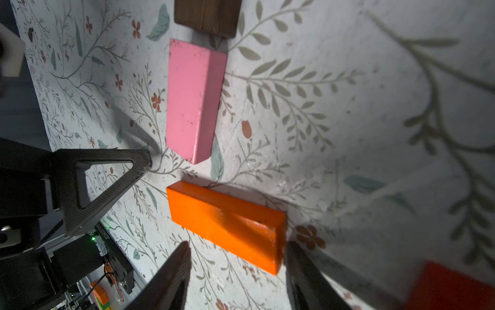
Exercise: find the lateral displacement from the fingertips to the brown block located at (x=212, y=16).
Looks like 1.3 cm left.
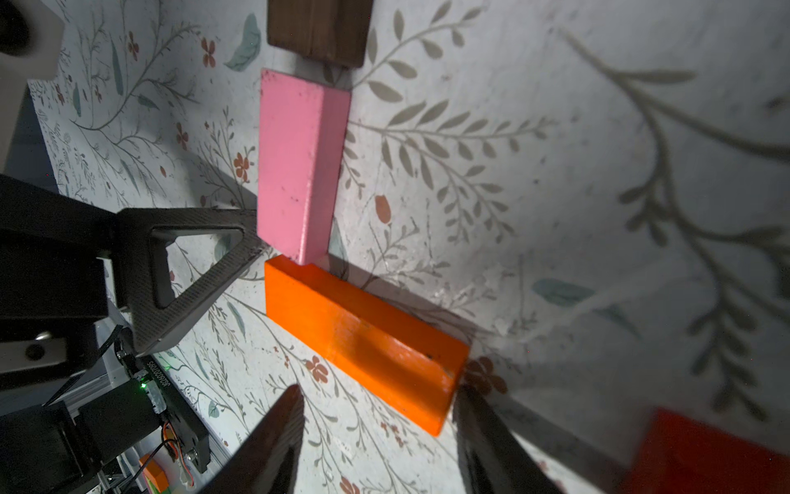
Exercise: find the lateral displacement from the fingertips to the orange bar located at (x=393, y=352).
Looks like 0.3 cm right.
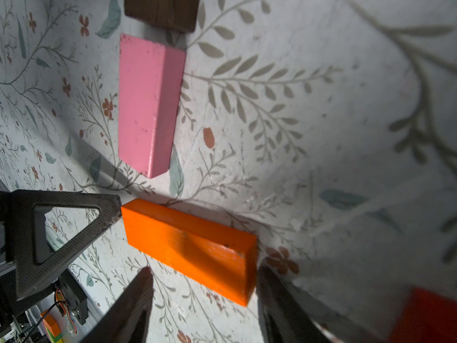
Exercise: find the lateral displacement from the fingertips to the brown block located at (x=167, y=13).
Looks like 1.6 cm left.
